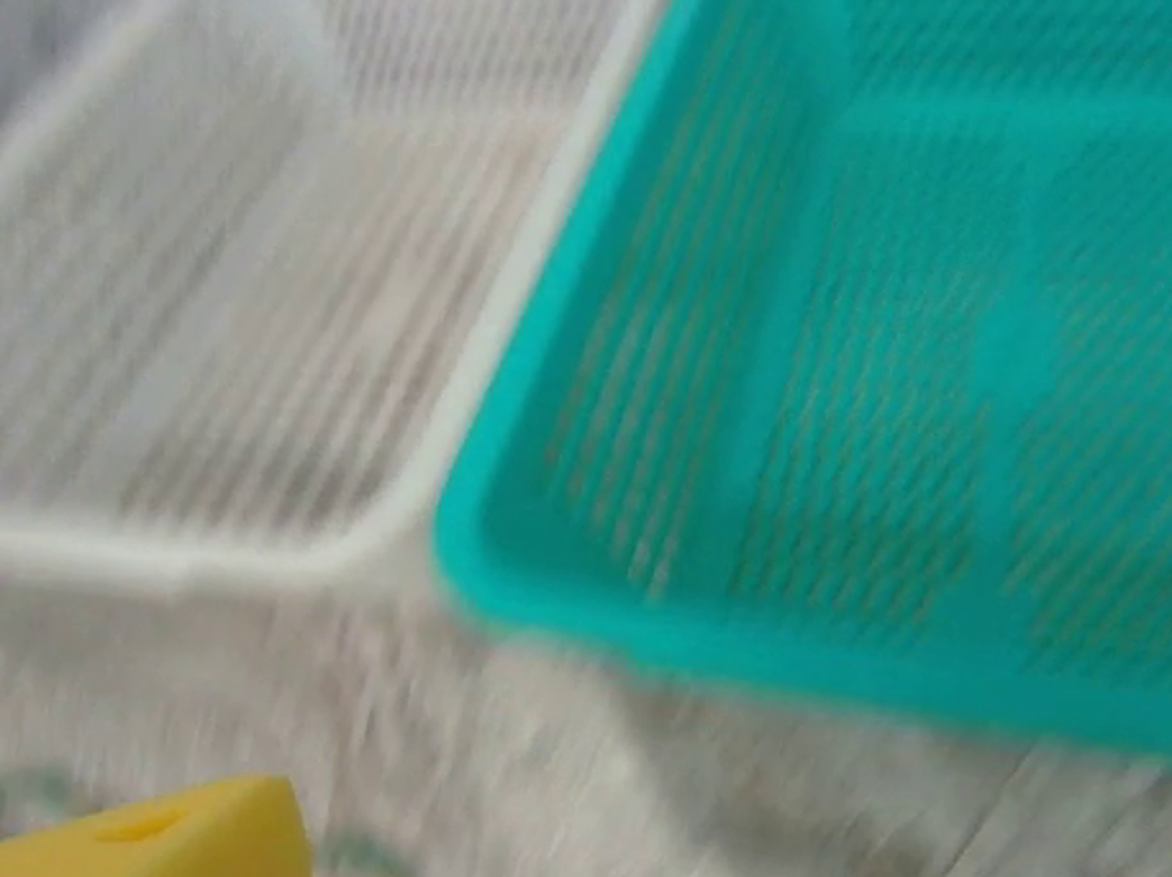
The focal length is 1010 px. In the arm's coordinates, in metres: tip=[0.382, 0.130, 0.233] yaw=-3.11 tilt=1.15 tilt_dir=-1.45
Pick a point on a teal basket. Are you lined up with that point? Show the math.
Teal basket: at (755, 626)
Going straight down, the gripper lands: below the picture
Error right in the picture ≈ -0.016 m
Error up in the picture ≈ 0.076 m
Picture right, in the arm's axes = (cos(yaw), sin(yaw)) = (cos(-3.11), sin(-3.11)) = (-1.000, -0.032)
Picture up, in the arm's axes = (-sin(yaw), cos(yaw)) = (0.032, -1.000)
Move = error right × picture right + error up × picture up = -0.016 × (-1.000, -0.032) + 0.076 × (0.032, -1.000) = (0.018, -0.075) m
Target = tip + move = (0.382, 0.130) + (0.018, -0.075) = (0.400, 0.055) m
Distance to move = √(0.018² + (-0.075)²) = 0.077 m
Lined up (within 0.02 m)? 0.077 ≥ 0.02, so no
